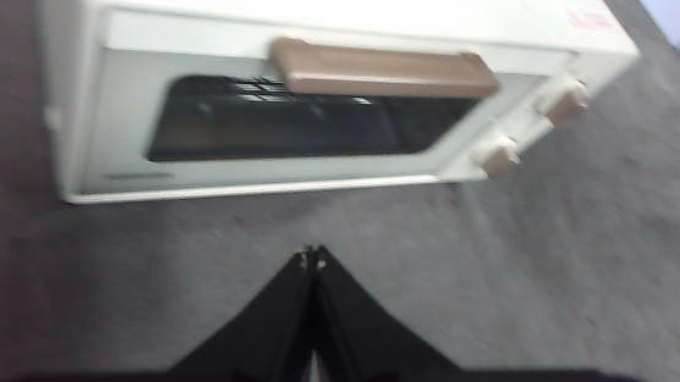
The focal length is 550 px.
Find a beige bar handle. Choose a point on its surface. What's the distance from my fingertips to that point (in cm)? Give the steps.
Where the fingertips would meet: at (317, 286), depth ≈ 12.3 cm
Beige bar handle: at (310, 67), depth ≈ 25.8 cm
Ahead = object depth - fingertip depth = 25.8 - 12.3 = 13.5 cm
Right of the fingertips ≈ -0.2 cm
Down from the fingertips ≈ -7.0 cm
Straight-line distance = sqrt(ahead^2 + right^2 + down^2) = sqrt(13.5^2 + (-0.2)^2 + (-7.0)^2) = 15.2 cm
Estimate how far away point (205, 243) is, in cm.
40.3
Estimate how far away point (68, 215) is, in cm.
37.4
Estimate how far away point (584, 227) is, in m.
0.581
